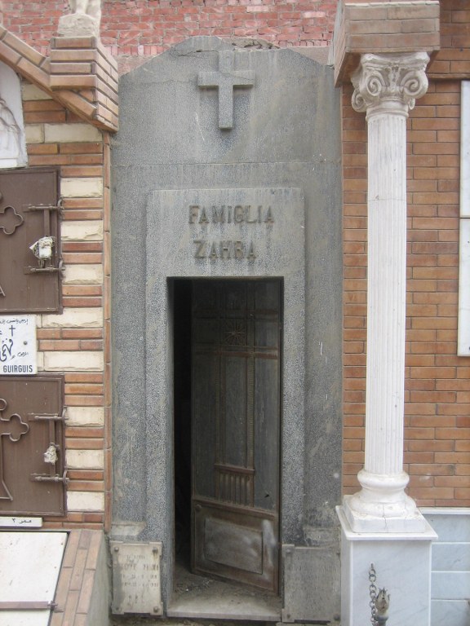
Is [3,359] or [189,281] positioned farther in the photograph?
[189,281]

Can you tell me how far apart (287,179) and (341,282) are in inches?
31.8

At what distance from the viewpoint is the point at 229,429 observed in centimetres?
461

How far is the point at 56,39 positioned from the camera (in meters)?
3.60

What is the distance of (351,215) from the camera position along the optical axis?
3820 mm

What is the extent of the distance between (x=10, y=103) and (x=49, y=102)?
11.3 inches

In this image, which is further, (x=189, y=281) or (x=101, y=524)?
(x=189, y=281)

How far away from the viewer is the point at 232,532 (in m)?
4.59

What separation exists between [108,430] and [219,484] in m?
1.18

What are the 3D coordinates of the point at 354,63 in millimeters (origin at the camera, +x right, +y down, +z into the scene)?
(739, -1540, 3506)

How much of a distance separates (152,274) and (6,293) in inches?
40.1

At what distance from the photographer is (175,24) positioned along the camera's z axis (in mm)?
7285

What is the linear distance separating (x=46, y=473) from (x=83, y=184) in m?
2.03

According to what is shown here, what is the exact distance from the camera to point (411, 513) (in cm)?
349

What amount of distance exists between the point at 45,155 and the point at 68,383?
5.23 feet

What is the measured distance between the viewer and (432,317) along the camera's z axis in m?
3.84

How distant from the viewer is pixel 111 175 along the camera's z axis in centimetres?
402

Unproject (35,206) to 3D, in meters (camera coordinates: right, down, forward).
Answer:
(-1.37, -0.73, 3.91)

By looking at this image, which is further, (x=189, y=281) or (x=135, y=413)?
(x=189, y=281)

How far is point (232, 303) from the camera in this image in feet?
15.1

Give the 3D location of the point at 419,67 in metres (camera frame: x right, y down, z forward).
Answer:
(1.08, -1.44, 3.33)
